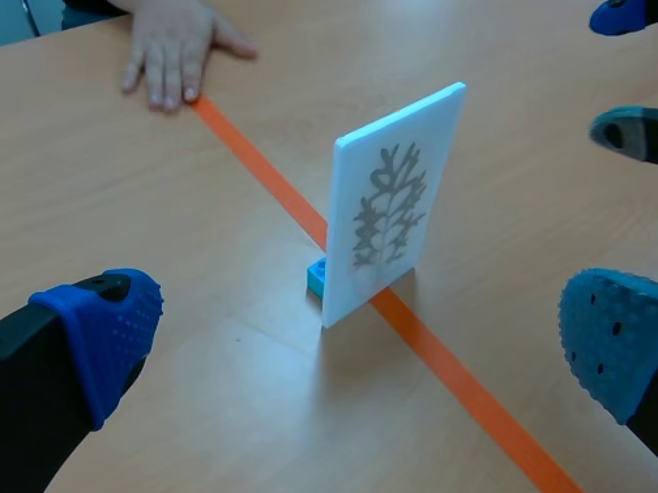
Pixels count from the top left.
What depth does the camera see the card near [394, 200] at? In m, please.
0.295 m
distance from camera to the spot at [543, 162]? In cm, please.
46.5 cm
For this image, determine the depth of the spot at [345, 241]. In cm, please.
28.9 cm
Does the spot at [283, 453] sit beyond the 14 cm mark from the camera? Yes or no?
Yes
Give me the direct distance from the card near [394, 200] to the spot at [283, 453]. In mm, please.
158 mm
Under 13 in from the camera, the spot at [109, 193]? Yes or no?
No
